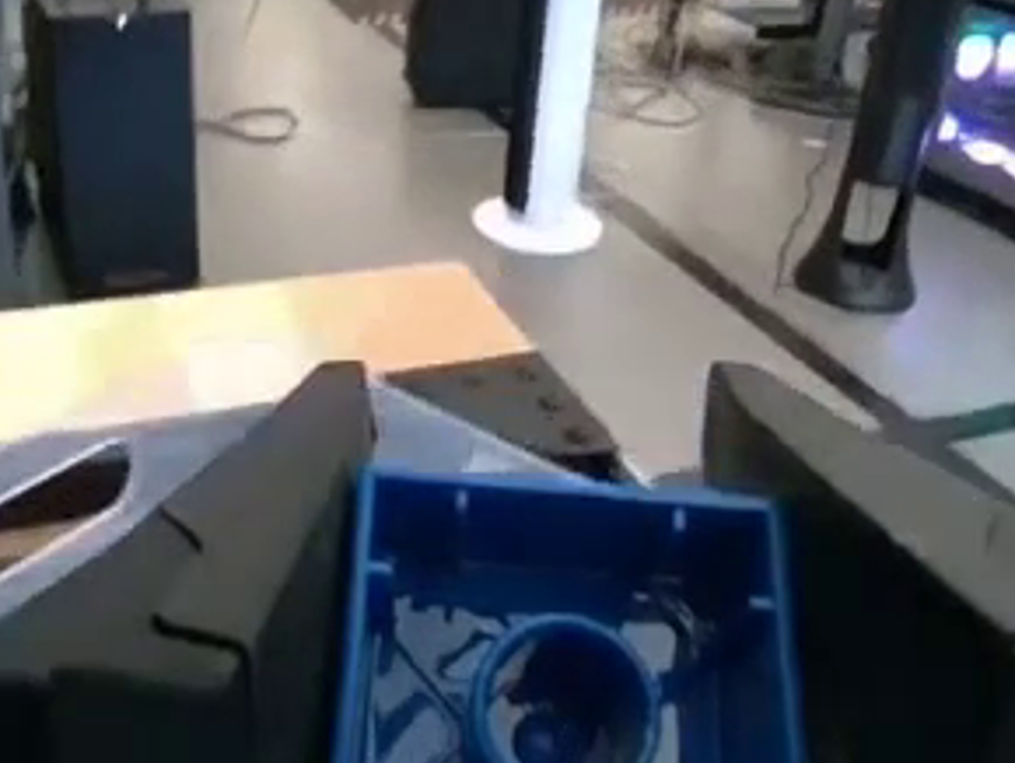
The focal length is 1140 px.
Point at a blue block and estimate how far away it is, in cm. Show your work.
Position in the image: (565, 708)
Edges: (344, 666), (792, 666)
Span in the image = 792 - 344 = 448 px
Real span ≈ 3.2 cm
Distance = focal length · real span / span in the image = 1140 · 3.2 / 448 = 8.1 cm
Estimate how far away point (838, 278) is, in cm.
221.5
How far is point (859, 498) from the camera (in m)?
0.076
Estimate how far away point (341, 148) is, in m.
2.785
